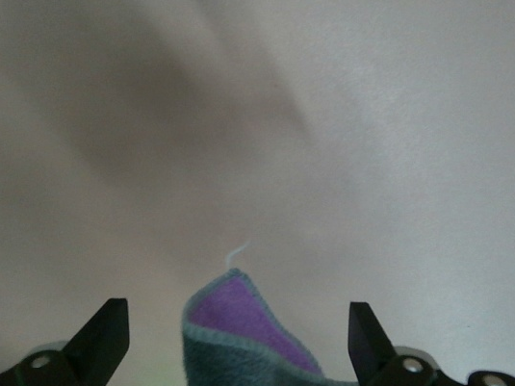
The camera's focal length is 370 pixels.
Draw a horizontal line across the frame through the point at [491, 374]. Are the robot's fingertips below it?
no
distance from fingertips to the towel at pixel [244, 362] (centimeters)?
1.9
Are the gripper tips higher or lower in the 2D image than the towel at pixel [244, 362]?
higher
